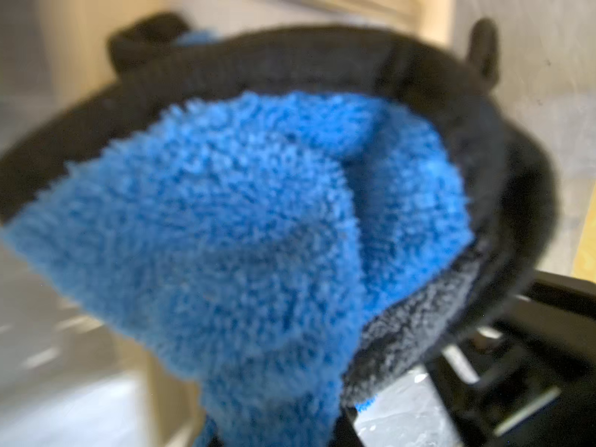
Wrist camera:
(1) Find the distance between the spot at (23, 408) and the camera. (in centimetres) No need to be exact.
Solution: 7 centimetres
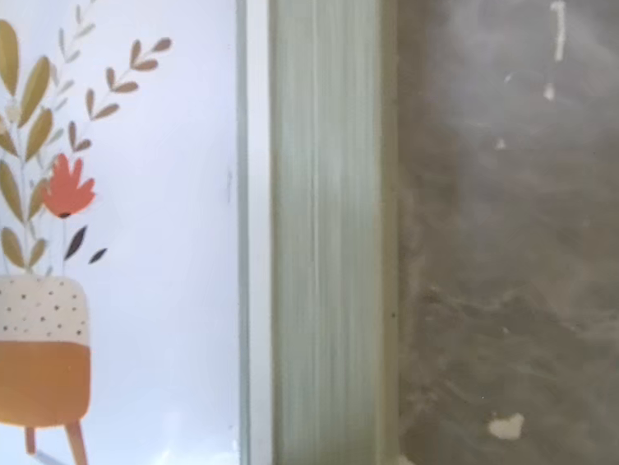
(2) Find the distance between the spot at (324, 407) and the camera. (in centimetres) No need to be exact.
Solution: 9 centimetres
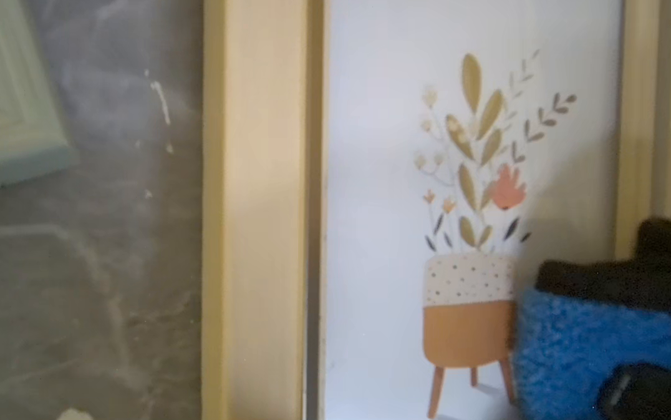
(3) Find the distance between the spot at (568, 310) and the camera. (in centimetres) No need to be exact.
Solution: 12 centimetres
